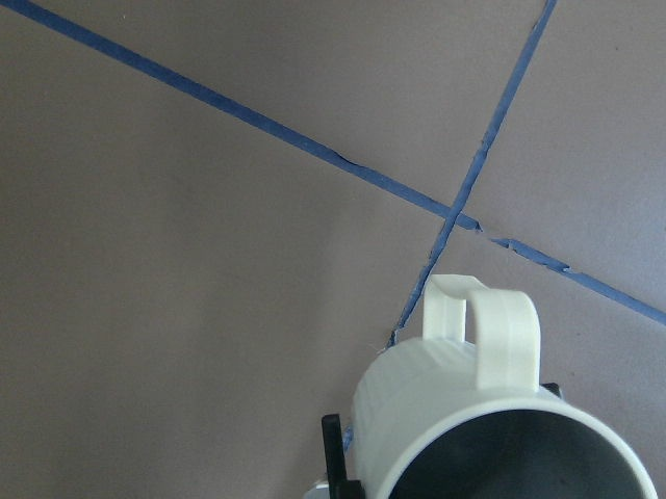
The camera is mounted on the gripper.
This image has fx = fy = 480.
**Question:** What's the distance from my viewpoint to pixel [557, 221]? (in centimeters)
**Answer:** 42.1 centimeters

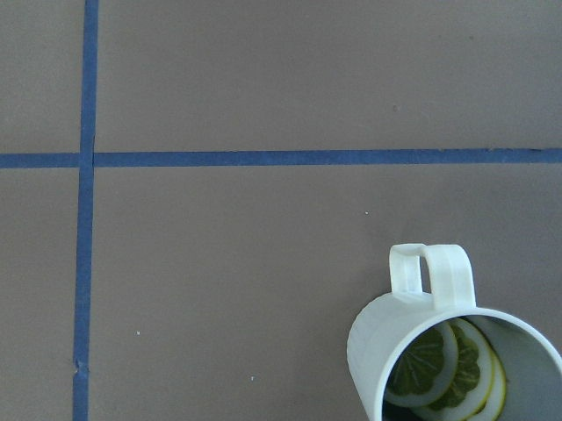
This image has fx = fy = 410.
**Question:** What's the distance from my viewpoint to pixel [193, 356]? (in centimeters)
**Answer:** 26.5 centimeters

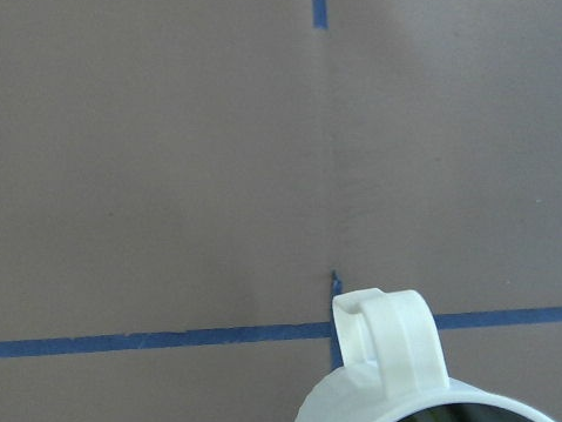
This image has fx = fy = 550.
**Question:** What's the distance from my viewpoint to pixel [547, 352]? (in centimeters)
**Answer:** 35.6 centimeters

